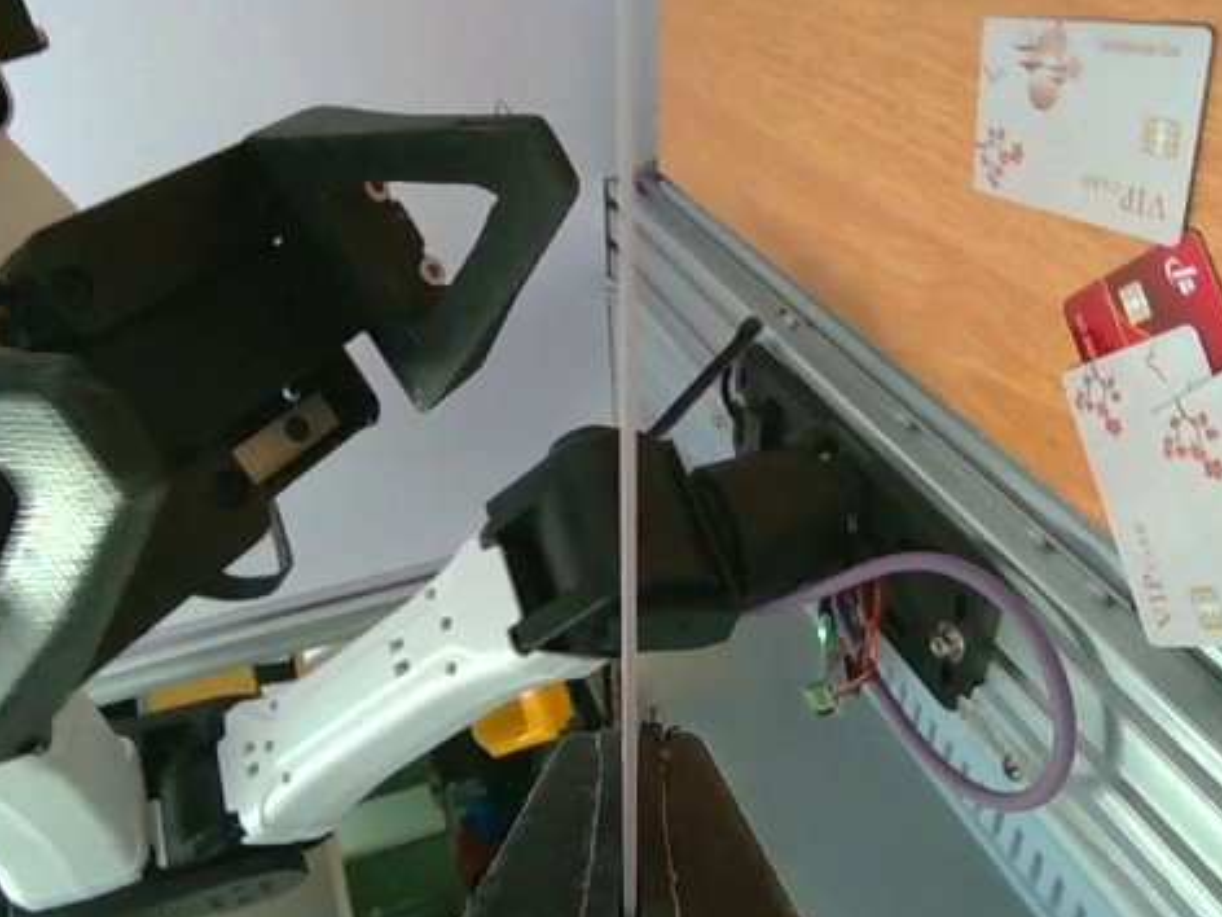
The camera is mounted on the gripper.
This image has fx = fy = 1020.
<question>Any idea how wide the card at <1088, 104> is?</question>
<answer>Around 2.1in.</answer>
